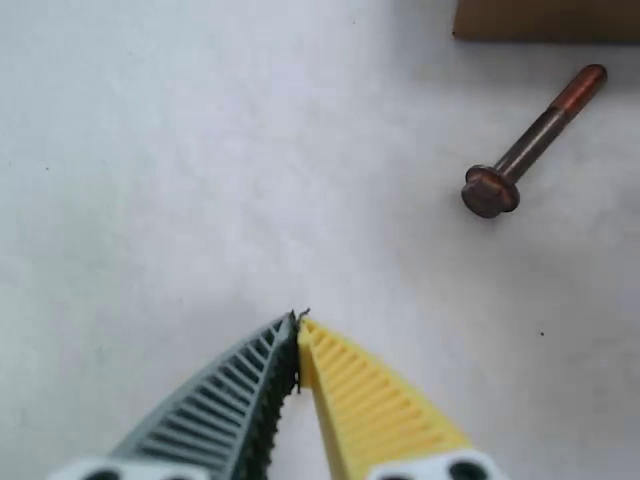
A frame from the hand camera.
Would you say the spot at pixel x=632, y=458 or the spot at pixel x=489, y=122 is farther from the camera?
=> spot at pixel x=489, y=122
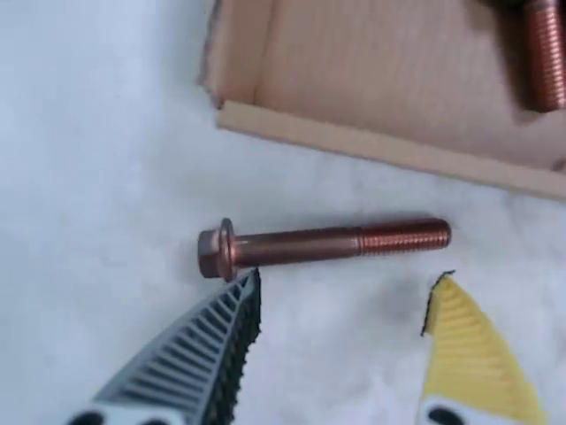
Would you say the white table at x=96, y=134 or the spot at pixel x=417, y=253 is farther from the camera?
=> spot at pixel x=417, y=253
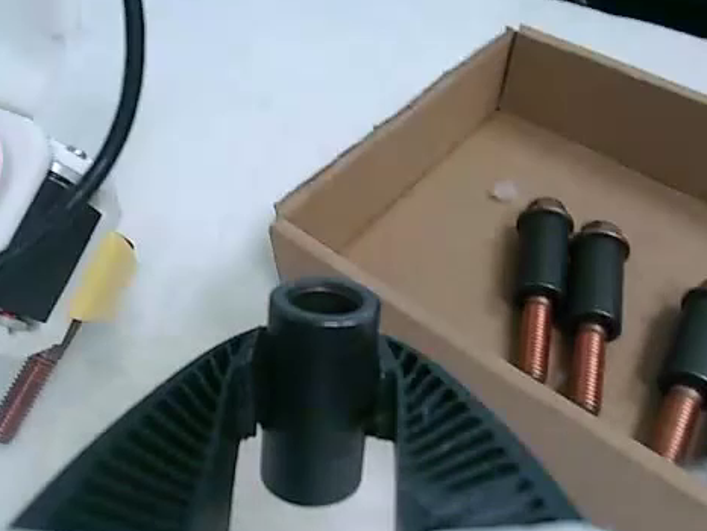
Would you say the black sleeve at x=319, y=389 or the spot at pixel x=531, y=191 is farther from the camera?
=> spot at pixel x=531, y=191
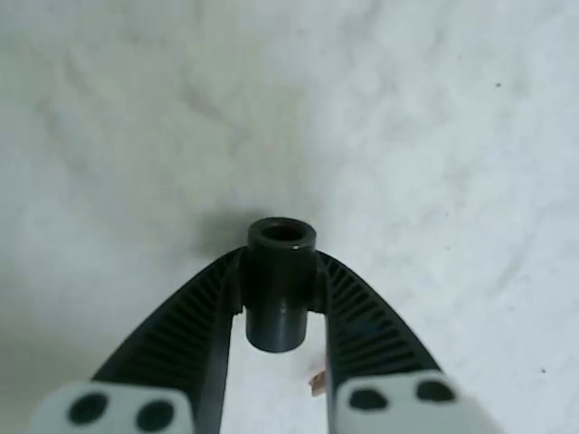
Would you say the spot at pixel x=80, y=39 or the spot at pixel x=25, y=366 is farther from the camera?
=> spot at pixel x=25, y=366
